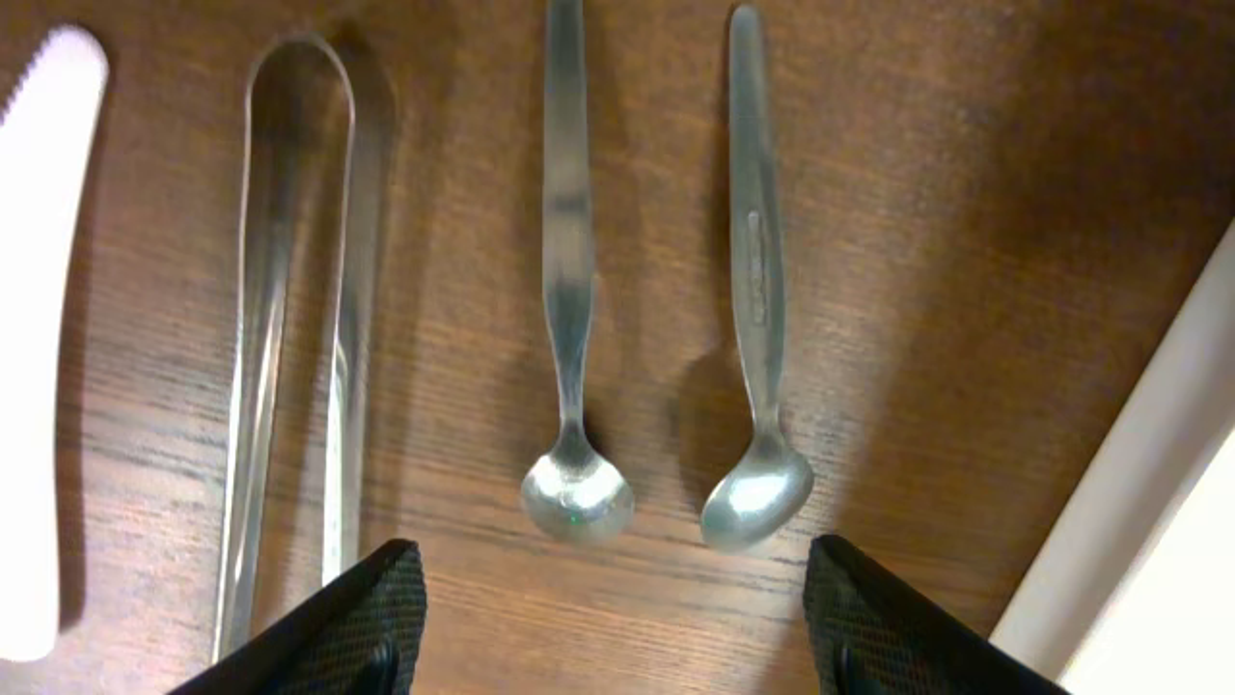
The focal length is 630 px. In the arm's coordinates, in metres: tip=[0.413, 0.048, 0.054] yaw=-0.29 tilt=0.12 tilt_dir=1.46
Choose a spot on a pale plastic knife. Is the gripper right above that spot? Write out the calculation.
Pale plastic knife: at (49, 114)
Spot straight below the gripper: (622, 399)
Offset right in the image ≈ -0.123 m
Offset up in the image ≈ 0.066 m
Image right, in the arm's axes = (cos(yaw), sin(yaw)) = (cos(-0.29), sin(-0.29)) = (0.958, -0.286)
Image up, in the arm's axes = (-sin(yaw), cos(yaw)) = (0.286, 0.958)
Move = offset right · image right + offset up · image up = -0.123 · (0.958, -0.286) + 0.066 · (0.286, 0.958) = (-0.099, 0.098) m
New position = tip + move = (0.413, 0.048) + (-0.099, 0.098) = (0.314, 0.146) m
Length of the move = √((-0.099)² + 0.098²) = 0.139 m
Lined up (within 0.02 m)? 0.139 ≥ 0.02, so no
